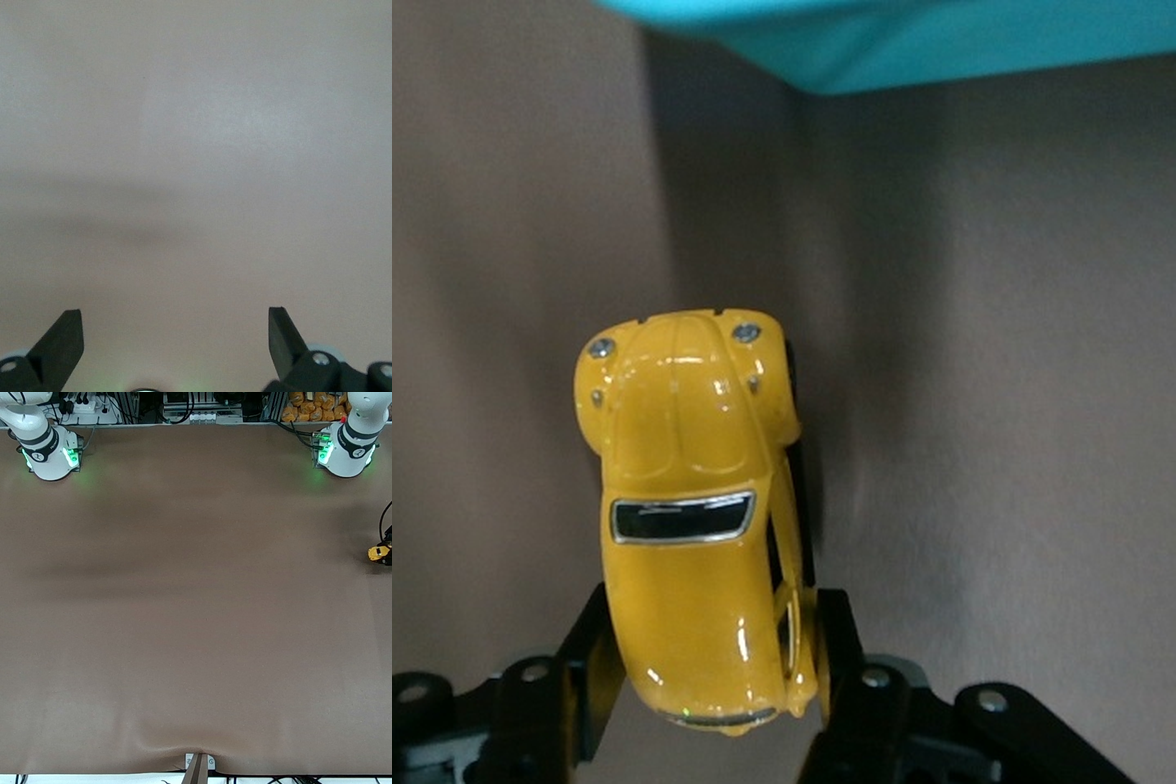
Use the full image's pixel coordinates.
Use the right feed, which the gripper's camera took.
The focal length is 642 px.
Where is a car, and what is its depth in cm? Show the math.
Location: (695, 528)
Edge pixels: (672, 314), (738, 733)
Size in the image = √((738 − 672)² + (733 − 314)²) = 424 px
Real size ≈ 8.9 cm
Distance = focal length × real size / size in the image = 642 × 8.9 / 424 = 13.5 cm
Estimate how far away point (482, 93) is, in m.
0.151
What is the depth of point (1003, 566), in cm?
16.9
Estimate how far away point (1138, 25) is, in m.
0.106
